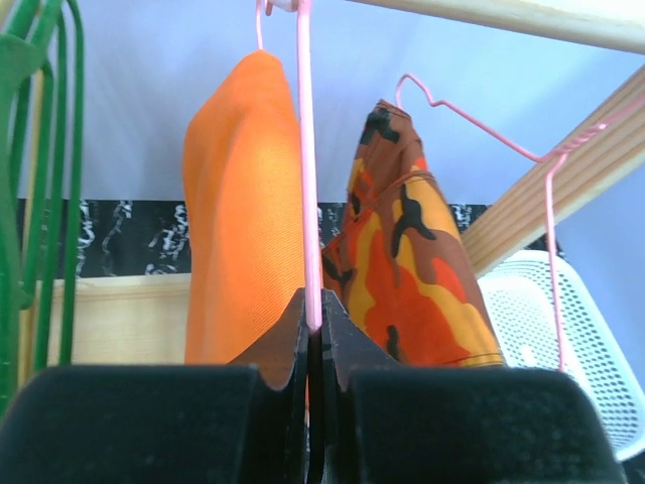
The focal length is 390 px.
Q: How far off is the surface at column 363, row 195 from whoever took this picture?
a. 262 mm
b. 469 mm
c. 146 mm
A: b
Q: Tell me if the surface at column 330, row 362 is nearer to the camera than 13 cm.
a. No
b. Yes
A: b
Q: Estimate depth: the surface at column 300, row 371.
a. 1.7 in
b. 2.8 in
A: b
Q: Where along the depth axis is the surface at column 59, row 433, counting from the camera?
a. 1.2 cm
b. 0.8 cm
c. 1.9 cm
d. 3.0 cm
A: d
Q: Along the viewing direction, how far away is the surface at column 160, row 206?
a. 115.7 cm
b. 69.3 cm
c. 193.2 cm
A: b
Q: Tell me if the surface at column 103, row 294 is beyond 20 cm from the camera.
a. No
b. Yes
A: b
